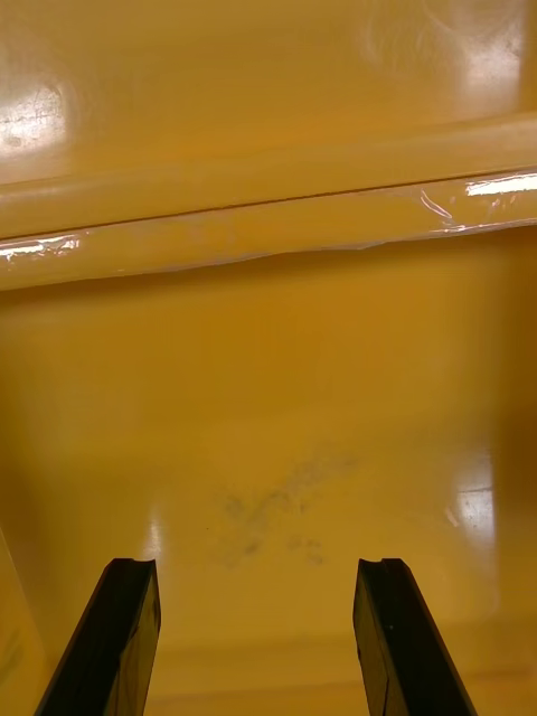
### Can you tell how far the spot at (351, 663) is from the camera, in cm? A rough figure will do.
Roughly 27 cm from the viewpoint.

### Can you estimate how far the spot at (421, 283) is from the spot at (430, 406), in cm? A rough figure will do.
Roughly 6 cm.

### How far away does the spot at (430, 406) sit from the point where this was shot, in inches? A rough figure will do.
The camera is 9 in from the spot at (430, 406).

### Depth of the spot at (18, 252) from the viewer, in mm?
136 mm.

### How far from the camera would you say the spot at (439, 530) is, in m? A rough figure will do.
That's 0.24 m.

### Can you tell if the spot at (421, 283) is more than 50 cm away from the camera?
No

